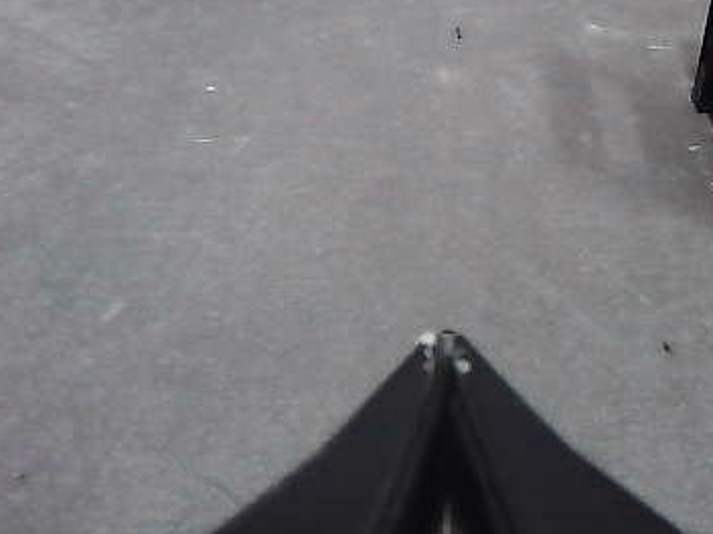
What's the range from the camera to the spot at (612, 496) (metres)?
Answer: 0.086 m
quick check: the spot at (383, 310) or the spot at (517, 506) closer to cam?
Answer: the spot at (517, 506)
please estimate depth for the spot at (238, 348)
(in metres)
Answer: 0.306 m
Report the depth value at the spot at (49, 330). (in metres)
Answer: 0.317 m
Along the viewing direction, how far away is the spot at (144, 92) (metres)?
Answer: 0.449 m
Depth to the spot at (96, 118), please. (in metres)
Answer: 0.430 m
